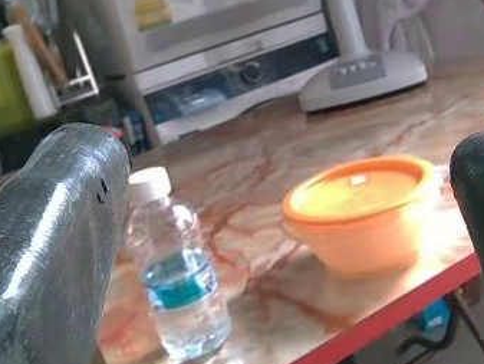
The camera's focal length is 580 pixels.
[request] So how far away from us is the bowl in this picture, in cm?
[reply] 42.8 centimetres
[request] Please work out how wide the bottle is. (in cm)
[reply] 5.2 centimetres
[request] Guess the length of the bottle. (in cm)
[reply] 14.4 centimetres
